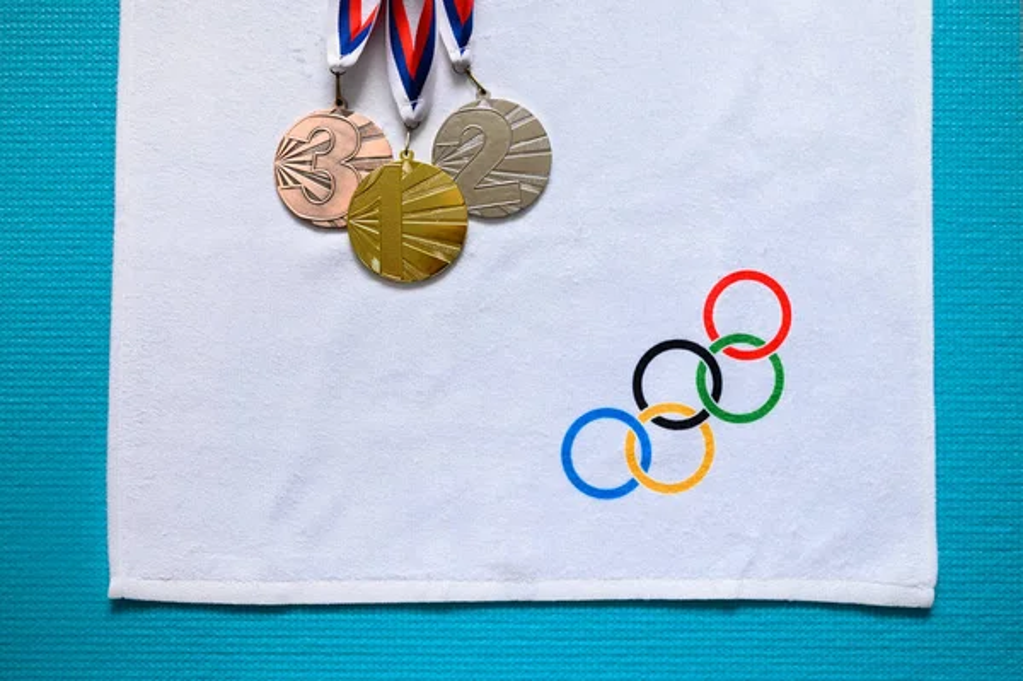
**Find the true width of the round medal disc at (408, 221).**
4.9cm

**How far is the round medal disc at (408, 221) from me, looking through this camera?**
53.1cm

